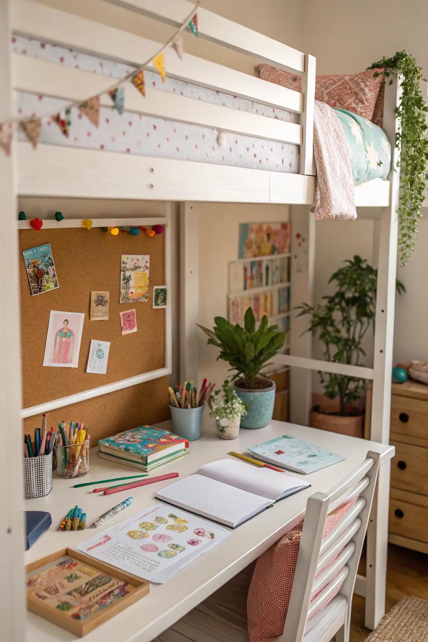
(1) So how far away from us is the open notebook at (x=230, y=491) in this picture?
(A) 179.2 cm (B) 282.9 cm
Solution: A
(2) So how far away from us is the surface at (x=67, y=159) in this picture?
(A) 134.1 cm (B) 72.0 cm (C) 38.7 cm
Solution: A
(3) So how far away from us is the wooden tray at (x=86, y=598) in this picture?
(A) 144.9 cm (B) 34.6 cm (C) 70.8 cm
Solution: A
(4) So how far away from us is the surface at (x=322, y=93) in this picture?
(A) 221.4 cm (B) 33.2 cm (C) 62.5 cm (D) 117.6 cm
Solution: A
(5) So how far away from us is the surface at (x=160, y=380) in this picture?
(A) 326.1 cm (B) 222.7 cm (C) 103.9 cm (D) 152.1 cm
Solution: B
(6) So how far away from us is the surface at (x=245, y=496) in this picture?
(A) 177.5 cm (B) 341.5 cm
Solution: A
